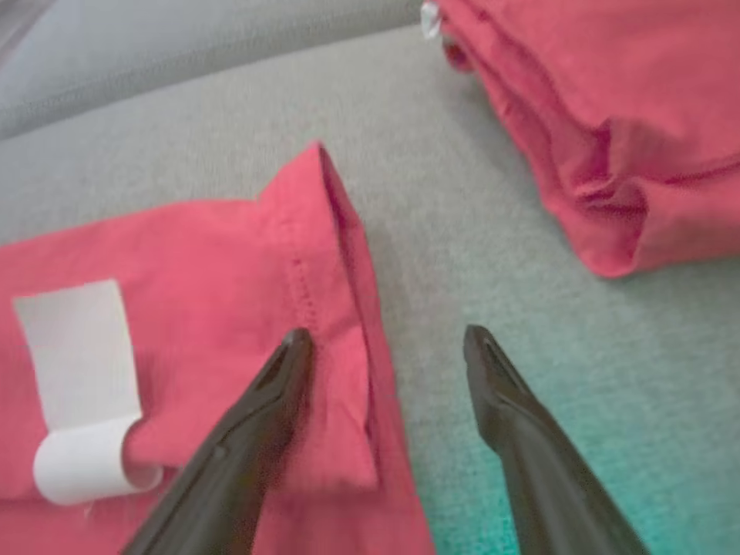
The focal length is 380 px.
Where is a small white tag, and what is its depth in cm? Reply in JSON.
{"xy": [73, 318], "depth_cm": 9.0}
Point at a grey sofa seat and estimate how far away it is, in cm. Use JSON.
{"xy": [693, 363], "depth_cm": 10.1}
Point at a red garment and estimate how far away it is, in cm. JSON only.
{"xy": [237, 270], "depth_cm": 11.8}
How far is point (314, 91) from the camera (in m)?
0.200
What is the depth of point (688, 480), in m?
0.088
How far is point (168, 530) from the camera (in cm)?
5.6
